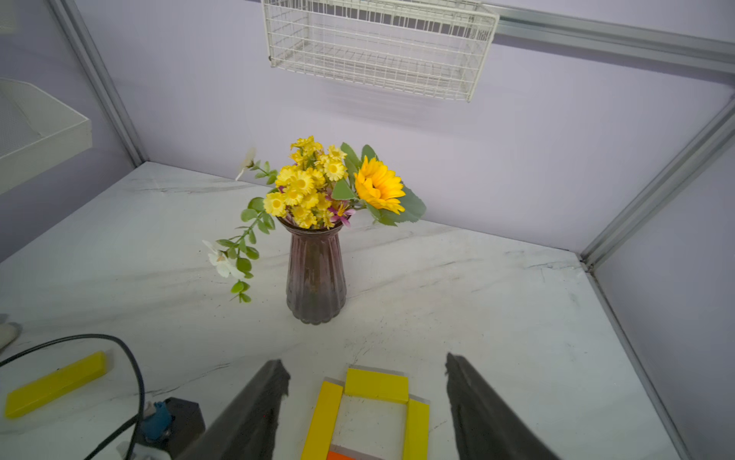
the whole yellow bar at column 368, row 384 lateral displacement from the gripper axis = right by 0.6 cm
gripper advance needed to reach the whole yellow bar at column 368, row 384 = 17.5 cm
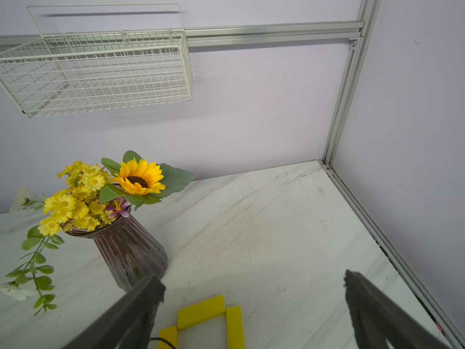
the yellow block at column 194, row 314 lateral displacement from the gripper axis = left by 11.2 cm
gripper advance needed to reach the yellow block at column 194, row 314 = 16.6 cm
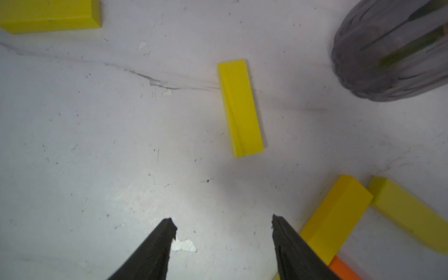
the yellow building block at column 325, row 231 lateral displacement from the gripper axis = right by 10.0 cm
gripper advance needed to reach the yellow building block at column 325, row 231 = 3.6 cm
